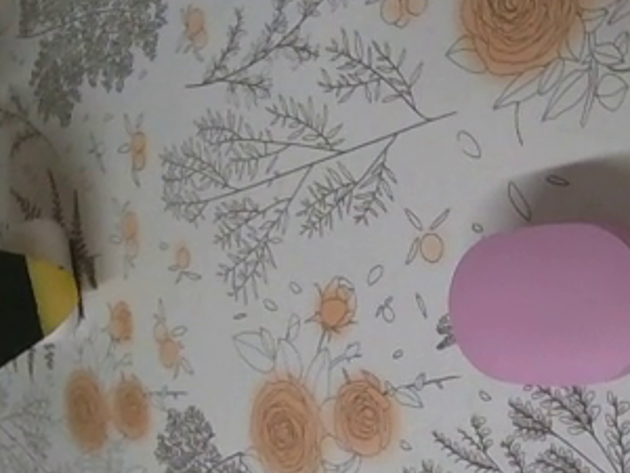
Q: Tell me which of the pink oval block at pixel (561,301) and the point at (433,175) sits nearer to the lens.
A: the pink oval block at pixel (561,301)
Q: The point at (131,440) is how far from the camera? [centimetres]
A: about 38.6 cm
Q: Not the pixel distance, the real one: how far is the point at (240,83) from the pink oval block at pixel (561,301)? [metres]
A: about 0.173 m
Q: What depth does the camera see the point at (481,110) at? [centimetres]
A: about 24.1 cm
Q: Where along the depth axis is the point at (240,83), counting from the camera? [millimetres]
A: about 324 mm
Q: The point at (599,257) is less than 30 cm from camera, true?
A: yes
